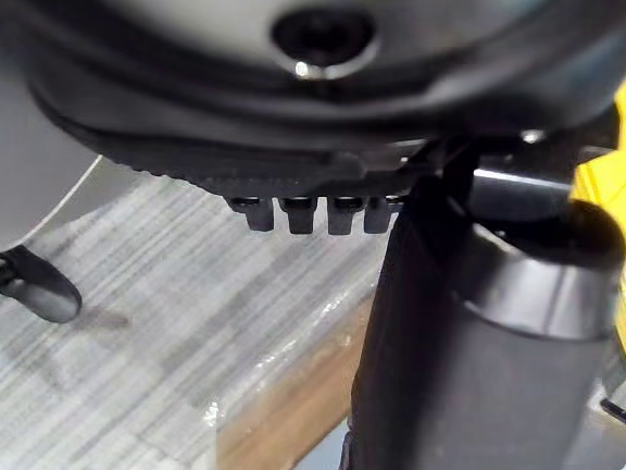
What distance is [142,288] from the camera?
0.61 meters

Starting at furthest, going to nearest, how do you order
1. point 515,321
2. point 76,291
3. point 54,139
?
point 76,291 → point 54,139 → point 515,321

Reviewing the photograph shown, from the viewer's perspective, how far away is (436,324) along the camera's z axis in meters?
0.05

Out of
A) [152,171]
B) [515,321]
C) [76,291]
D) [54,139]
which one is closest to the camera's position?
[515,321]

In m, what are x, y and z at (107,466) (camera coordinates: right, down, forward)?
(-0.443, 0.497, 0.674)

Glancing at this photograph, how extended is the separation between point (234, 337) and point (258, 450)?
0.22 metres

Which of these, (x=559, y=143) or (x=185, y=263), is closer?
(x=559, y=143)

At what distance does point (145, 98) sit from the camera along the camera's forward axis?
0.158ft

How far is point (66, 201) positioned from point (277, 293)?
0.57 metres

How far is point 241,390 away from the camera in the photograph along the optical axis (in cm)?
71.3

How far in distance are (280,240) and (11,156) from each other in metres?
0.54

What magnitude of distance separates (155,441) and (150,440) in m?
0.01

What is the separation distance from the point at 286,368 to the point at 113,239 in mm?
423

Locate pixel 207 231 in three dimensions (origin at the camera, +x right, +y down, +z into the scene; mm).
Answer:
(-198, -6, 617)

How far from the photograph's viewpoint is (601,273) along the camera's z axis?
38 millimetres

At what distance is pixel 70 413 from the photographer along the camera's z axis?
627 millimetres

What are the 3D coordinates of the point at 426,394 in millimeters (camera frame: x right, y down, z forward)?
(18, 25, 48)

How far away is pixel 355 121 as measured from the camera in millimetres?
47

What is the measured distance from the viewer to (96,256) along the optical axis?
57.8cm

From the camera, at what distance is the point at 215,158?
6.2cm

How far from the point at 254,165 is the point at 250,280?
0.62m

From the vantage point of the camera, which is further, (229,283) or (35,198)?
(229,283)
